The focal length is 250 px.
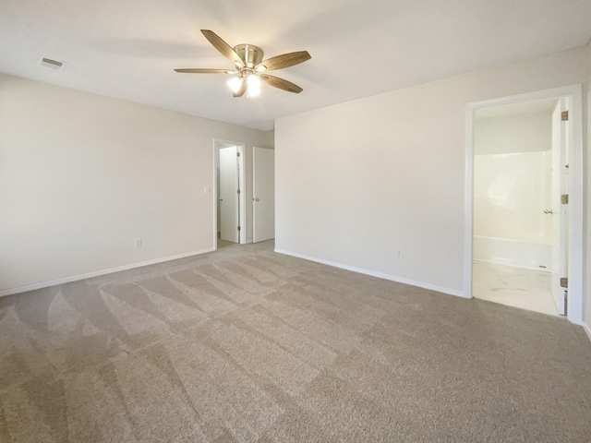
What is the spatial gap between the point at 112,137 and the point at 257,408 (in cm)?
381

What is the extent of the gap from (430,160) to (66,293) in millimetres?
4459

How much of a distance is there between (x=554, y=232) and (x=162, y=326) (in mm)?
4106

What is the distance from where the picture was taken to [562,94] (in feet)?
7.35

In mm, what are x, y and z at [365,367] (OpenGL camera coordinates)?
(465, -975, -1688)

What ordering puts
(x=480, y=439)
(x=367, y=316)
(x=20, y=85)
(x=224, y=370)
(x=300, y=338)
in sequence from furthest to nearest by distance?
(x=20, y=85), (x=367, y=316), (x=300, y=338), (x=224, y=370), (x=480, y=439)

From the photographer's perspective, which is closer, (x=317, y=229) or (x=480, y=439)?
(x=480, y=439)

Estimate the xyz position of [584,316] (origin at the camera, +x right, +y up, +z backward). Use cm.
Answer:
(250, -82, -220)

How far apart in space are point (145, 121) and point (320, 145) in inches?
105

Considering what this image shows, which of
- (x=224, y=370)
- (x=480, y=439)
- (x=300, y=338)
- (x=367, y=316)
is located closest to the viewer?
(x=480, y=439)

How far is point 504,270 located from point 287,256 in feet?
10.9

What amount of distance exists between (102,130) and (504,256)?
6.27 m

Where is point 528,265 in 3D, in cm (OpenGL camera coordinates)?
(357, -67, -388)

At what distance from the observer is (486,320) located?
7.57 feet

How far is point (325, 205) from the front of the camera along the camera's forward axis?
4000 millimetres

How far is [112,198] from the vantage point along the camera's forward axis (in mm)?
3543

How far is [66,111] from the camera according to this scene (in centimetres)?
311

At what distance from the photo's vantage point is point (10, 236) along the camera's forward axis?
2822 millimetres

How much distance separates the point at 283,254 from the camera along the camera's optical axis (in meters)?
4.60

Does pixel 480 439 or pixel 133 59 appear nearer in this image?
pixel 480 439

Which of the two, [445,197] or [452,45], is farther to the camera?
[445,197]

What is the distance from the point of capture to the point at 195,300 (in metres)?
2.69

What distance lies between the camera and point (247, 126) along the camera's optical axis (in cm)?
519
